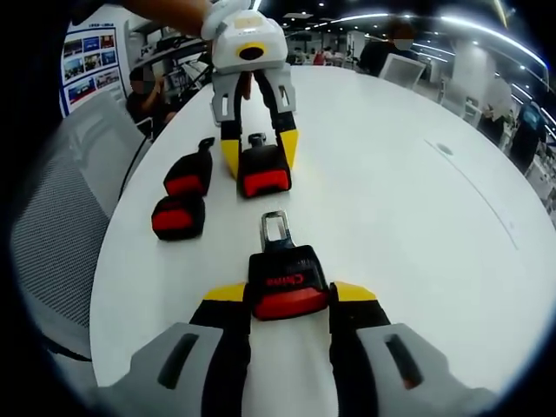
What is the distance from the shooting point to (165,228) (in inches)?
5.71

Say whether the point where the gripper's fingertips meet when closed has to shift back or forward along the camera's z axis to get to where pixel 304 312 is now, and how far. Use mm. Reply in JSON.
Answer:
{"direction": "back", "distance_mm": 28}

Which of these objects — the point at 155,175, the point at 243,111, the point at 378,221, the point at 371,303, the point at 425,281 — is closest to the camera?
the point at 371,303

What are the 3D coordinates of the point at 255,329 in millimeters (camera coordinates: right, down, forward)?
(-19, 84, 103)

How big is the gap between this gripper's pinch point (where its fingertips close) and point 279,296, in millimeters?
29

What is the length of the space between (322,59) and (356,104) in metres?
5.05

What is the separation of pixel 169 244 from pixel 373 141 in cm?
31.6

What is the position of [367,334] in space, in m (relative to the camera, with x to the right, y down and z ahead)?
(0.032, 0.049, 0.052)

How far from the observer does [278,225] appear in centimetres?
16.2

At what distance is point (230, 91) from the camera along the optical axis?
17.3cm

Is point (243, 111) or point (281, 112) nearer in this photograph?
point (281, 112)

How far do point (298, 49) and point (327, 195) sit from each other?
223.09 inches

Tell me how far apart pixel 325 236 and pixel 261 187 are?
0.250ft

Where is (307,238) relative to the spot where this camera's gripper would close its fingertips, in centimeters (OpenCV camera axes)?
(1.6, -3.4, 2.6)

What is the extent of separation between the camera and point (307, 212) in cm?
17.1

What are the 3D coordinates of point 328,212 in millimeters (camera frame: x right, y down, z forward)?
(42, 6, 169)

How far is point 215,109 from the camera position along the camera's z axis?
17.9 cm

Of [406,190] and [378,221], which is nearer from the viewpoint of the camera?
[378,221]

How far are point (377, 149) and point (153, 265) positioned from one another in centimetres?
32.0

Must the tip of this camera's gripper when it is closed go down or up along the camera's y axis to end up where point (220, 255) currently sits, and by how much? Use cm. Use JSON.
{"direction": "up", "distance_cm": 2.0}

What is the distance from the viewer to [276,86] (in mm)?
179

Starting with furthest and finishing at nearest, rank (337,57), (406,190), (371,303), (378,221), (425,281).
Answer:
(337,57)
(406,190)
(378,221)
(425,281)
(371,303)

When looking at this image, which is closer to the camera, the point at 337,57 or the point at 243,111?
the point at 243,111

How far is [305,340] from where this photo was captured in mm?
96

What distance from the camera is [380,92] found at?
1.823ft

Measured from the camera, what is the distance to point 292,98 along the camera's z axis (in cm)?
18.9

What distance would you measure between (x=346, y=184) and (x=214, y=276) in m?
0.16
